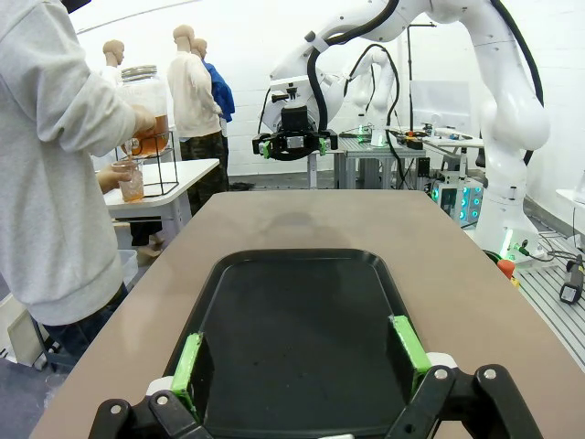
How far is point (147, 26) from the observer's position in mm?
3284

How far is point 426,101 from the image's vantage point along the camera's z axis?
7.726 feet

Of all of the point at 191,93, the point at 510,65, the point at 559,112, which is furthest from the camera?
the point at 559,112

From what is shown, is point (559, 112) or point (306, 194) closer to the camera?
point (306, 194)

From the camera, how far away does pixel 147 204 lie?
0.83 m

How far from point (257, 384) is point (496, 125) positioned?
2.382 ft

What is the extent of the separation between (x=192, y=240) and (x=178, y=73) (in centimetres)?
183.4

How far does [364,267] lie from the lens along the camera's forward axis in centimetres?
51.5

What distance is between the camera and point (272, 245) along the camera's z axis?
1.970 feet

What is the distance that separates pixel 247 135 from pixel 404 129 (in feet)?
6.92

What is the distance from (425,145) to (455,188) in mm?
492

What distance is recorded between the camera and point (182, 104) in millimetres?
2027

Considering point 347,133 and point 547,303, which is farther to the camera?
point 347,133

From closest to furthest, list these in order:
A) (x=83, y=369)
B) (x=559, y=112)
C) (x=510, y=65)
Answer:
(x=83, y=369)
(x=510, y=65)
(x=559, y=112)

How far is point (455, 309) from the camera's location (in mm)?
410

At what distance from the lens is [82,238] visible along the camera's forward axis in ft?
1.63

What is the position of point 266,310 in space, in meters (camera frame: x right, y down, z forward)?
(-0.043, 0.097, 0.424)

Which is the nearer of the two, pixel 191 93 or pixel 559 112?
pixel 191 93

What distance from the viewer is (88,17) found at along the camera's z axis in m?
2.87

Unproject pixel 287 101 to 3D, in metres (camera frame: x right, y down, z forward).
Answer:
(-0.024, -0.271, 0.626)

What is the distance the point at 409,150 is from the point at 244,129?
250.0cm

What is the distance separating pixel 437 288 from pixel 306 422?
28.9cm

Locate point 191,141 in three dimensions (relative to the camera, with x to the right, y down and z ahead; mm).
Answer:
(-751, -665, 2153)
